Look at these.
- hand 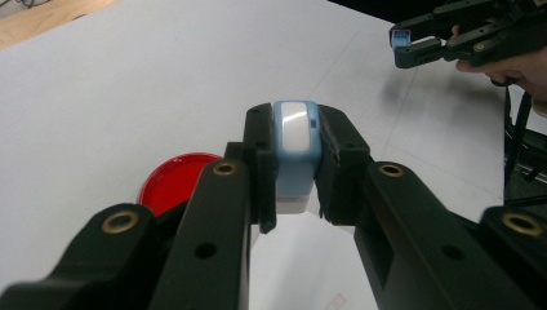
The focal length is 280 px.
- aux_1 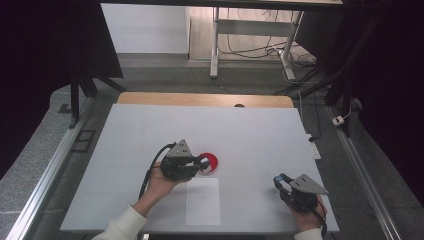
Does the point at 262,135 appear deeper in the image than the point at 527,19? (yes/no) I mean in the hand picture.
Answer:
No
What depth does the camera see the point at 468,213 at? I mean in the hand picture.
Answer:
About 231mm
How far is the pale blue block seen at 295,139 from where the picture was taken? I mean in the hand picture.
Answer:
About 99mm
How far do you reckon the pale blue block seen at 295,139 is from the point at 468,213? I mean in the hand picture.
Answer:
About 210mm
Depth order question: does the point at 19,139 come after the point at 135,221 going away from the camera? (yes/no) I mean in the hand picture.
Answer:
Yes
